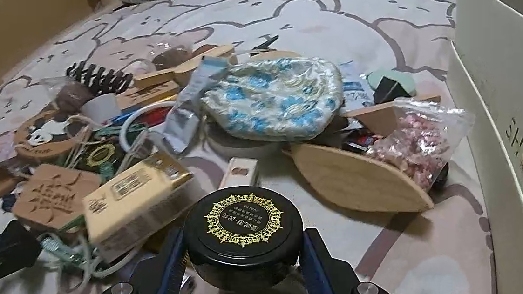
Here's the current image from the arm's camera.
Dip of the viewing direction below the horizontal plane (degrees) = 41
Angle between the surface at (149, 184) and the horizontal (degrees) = 5
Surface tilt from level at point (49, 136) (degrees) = 25
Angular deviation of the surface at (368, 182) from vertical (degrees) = 37
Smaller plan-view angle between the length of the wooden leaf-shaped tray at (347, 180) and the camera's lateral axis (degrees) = 38
